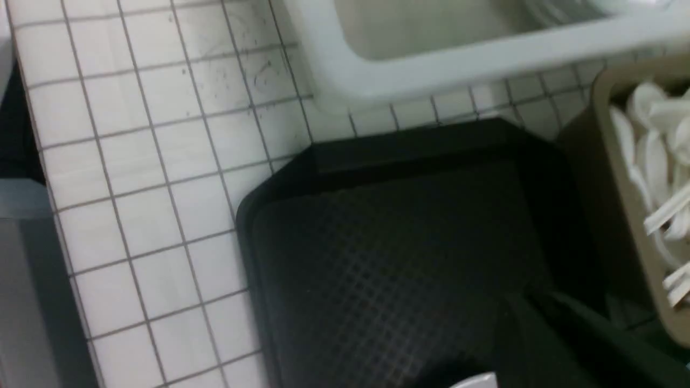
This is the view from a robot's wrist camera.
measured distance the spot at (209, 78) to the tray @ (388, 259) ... 20.8 cm
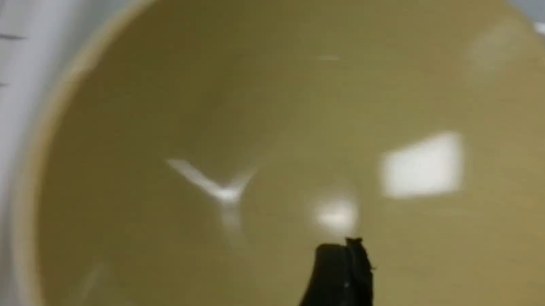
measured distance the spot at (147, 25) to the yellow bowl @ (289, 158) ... 10.9 cm
